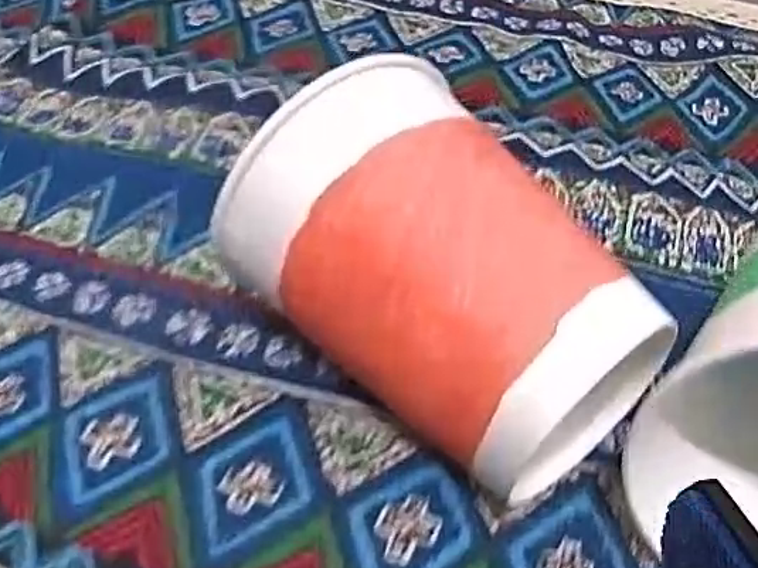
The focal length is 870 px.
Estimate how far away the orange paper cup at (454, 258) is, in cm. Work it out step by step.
Actual size ≈ 5.9 cm
Endpoints: (346, 372), (532, 178)
Apparent size = √((532 - 346)² + (372 - 178)²) = 269 px
Distance from the camera = focal length · actual size / apparent size = 870 · 5.9 / 269 = 19.1 cm
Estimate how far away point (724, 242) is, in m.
0.25
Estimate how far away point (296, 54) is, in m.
0.34
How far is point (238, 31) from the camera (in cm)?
35.9
